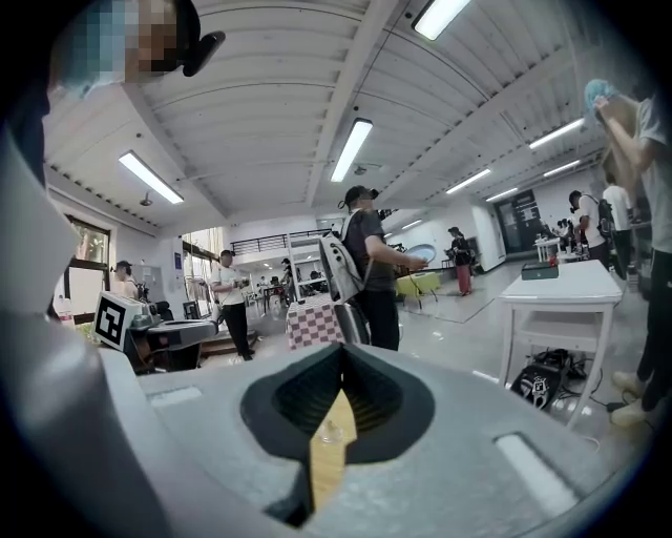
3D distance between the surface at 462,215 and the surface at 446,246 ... 116 centimeters
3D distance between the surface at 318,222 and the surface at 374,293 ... 459 centimeters
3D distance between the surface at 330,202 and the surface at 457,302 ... 383 centimeters
